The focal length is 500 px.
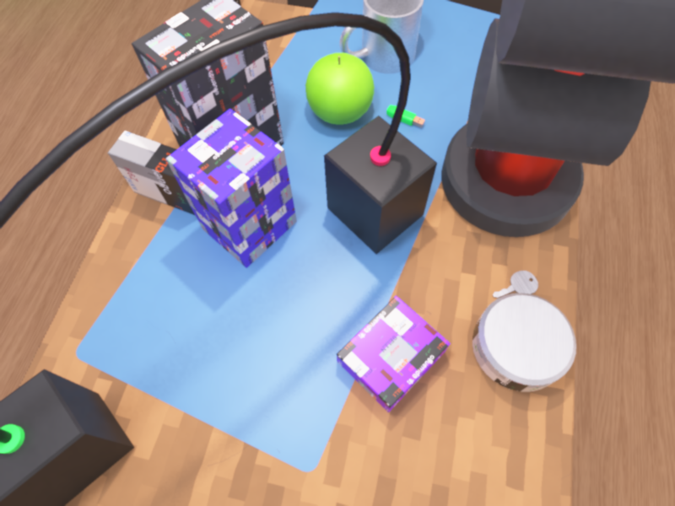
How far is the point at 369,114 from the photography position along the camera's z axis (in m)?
0.607

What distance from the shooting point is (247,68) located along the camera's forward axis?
464mm

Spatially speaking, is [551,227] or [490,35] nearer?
[490,35]

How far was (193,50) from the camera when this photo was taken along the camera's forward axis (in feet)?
1.394

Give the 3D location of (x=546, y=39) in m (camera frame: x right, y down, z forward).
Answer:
(0.129, -0.132, 0.311)

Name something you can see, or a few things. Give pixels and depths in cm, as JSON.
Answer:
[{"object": "box", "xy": [148, 169], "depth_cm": 49.3}, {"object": "can", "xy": [524, 342], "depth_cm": 44.2}, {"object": "key", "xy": [520, 284], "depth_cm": 50.2}]

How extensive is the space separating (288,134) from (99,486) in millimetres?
404

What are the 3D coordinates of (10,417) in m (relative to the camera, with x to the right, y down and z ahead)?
(-0.234, 0.118, 0.361)

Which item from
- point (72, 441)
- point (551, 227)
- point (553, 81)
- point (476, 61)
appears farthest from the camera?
point (476, 61)

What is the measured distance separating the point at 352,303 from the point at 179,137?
25.0 centimetres

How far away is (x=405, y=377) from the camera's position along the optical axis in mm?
437

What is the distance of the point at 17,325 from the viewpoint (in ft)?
4.069

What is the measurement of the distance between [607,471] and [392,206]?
95.4 cm

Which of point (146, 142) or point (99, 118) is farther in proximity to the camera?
point (146, 142)

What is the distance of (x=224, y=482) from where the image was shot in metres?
0.428

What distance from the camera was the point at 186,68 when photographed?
9.68 inches

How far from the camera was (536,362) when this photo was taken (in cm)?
43.4

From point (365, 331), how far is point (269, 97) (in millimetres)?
255
